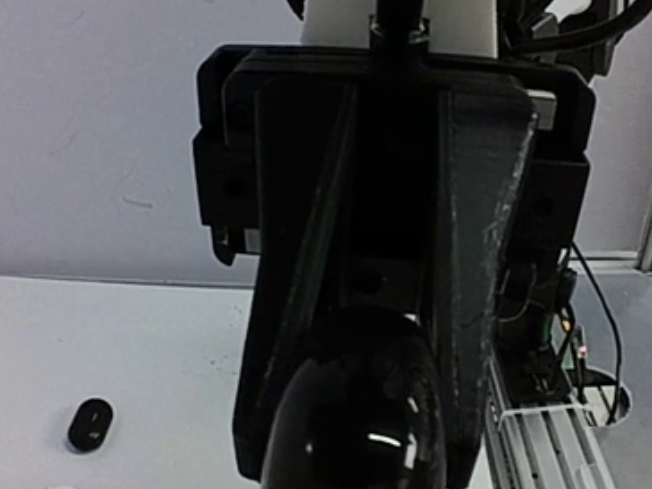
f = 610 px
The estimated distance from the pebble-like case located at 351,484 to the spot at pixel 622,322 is 78 cm.
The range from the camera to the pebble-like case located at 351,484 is 6 cm.
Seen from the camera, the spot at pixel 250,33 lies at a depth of 71 cm.
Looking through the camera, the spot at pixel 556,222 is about 16 cm away.
